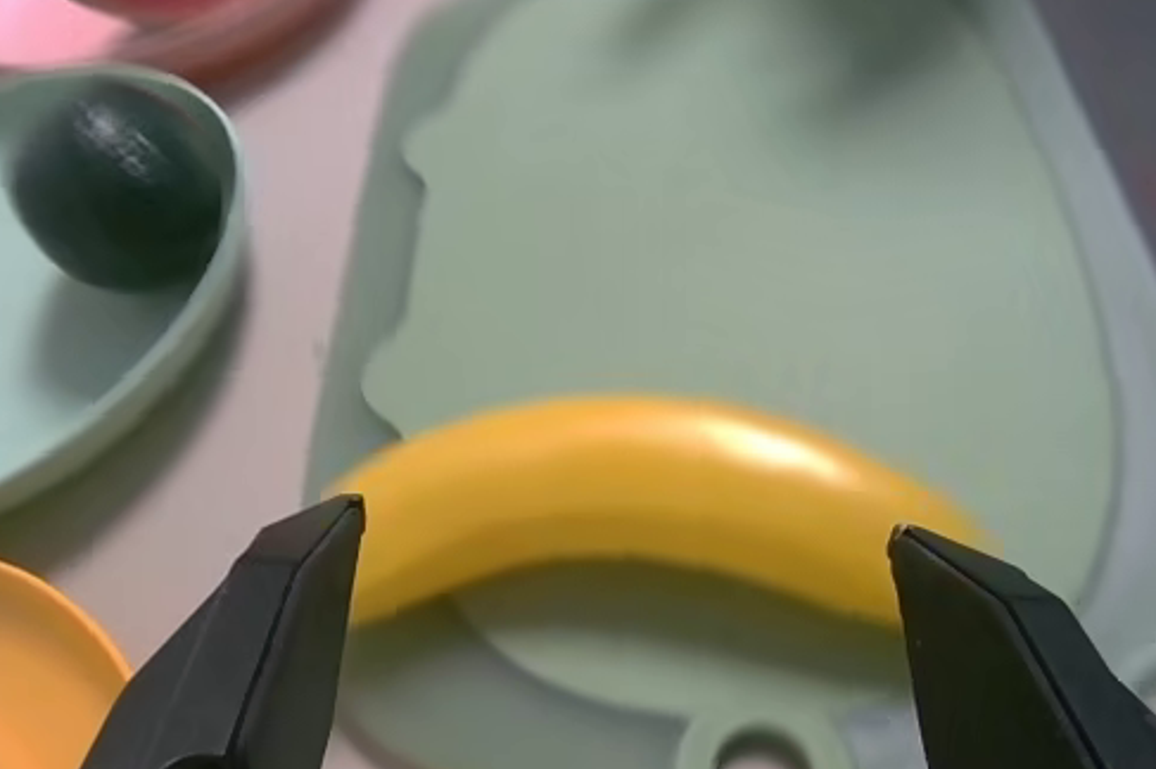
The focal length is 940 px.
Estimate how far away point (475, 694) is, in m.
0.194
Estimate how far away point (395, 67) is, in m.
0.333
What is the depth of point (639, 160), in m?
0.279
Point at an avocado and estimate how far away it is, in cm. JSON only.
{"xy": [117, 195], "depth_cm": 25.5}
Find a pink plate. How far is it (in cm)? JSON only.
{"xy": [3, 17], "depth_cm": 38.2}
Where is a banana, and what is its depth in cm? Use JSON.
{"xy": [703, 485], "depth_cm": 17.8}
